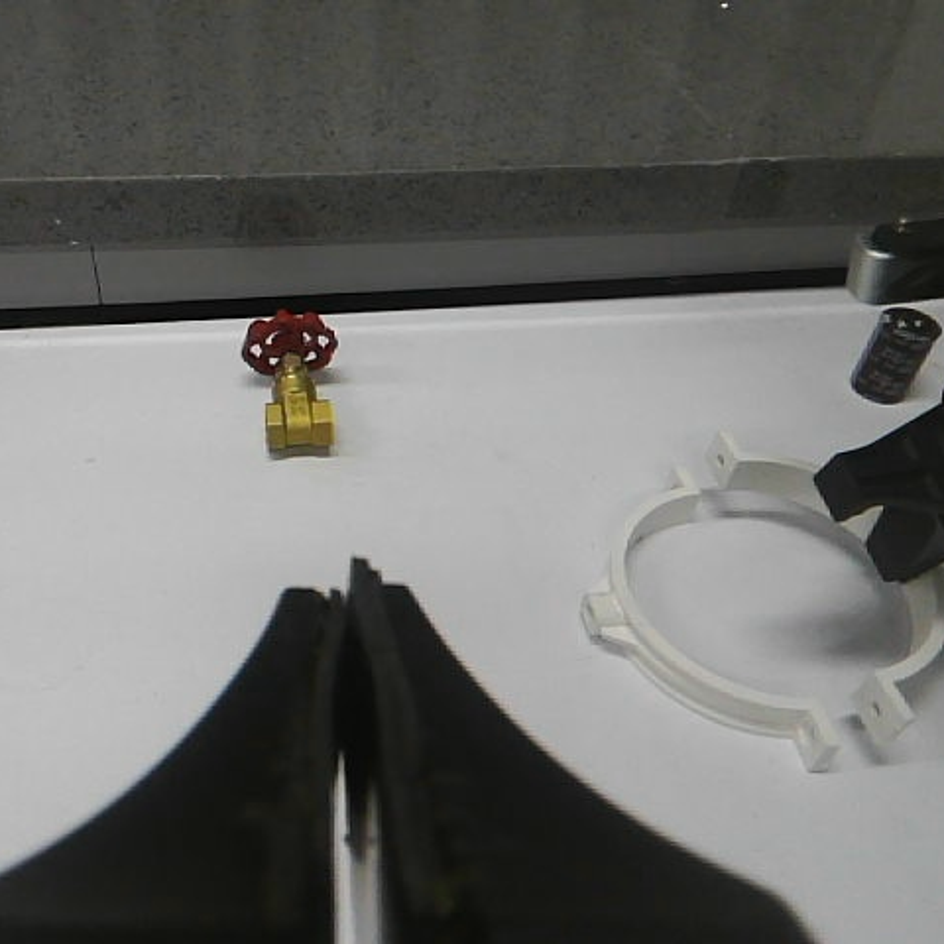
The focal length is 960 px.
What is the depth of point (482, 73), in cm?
61.8
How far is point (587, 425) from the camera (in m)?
0.52
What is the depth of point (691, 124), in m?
0.56
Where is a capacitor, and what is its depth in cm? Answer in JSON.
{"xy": [905, 333], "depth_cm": 50.7}
